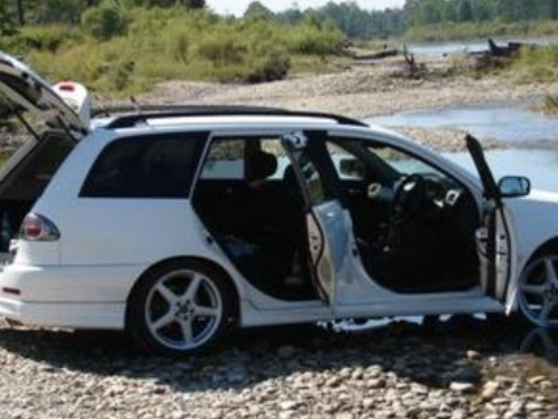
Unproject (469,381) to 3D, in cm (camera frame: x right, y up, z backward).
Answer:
(125, -112, -803)

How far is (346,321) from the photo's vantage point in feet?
31.8

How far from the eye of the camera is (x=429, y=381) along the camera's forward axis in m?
8.00

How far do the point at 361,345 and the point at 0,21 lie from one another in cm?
4817

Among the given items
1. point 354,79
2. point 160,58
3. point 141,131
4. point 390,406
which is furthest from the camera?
point 160,58

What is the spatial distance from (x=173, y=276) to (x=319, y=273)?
1.03 m

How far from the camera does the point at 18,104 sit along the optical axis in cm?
903

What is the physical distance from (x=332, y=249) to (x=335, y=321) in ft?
3.02

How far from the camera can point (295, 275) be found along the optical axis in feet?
29.5

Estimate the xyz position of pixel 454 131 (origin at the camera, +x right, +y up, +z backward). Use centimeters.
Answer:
(424, 188, -2975)

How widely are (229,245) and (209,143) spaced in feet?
2.49

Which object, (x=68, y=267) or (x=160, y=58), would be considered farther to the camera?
(x=160, y=58)

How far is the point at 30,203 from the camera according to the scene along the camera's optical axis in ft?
31.4

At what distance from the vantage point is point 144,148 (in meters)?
8.71

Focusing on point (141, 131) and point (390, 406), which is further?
point (141, 131)

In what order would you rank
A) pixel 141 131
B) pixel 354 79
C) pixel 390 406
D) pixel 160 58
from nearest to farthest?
pixel 390 406 → pixel 141 131 → pixel 354 79 → pixel 160 58

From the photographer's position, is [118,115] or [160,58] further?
[160,58]

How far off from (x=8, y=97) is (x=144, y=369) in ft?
7.45

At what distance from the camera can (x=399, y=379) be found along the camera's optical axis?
7983 millimetres

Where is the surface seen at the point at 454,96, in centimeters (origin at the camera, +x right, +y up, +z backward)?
(670, 432, -4695)

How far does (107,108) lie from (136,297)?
205 centimetres

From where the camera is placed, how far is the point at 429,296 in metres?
9.05

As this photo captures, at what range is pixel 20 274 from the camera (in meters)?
8.42
